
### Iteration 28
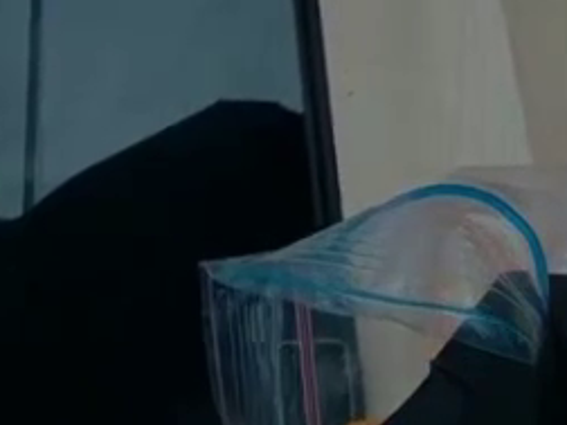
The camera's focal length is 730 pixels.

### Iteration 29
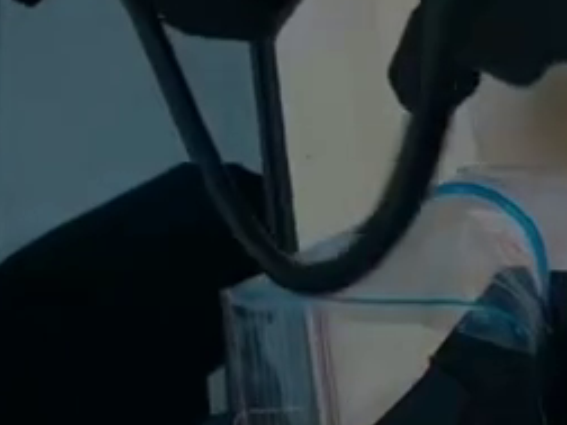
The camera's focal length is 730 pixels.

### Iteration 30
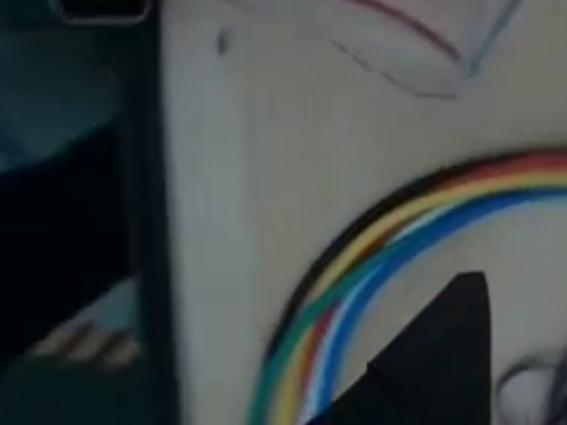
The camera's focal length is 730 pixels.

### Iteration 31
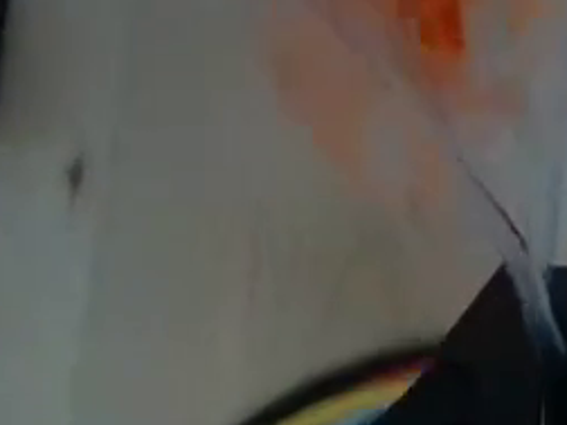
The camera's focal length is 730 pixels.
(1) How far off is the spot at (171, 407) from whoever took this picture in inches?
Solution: 8 in
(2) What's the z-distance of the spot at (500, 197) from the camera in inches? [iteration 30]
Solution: 10 in
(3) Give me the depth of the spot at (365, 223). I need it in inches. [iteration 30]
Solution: 11 in
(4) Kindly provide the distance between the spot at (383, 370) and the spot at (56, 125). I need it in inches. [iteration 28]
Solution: 84 in
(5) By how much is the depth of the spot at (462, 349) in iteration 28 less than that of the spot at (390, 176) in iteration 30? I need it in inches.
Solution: 8 in
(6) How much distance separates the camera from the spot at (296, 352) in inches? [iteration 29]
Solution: 15 in
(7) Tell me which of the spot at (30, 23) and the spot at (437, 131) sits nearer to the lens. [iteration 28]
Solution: the spot at (437, 131)
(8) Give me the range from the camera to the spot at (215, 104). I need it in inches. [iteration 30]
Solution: 11 in
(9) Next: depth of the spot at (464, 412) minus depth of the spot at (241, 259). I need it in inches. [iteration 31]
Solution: -6 in
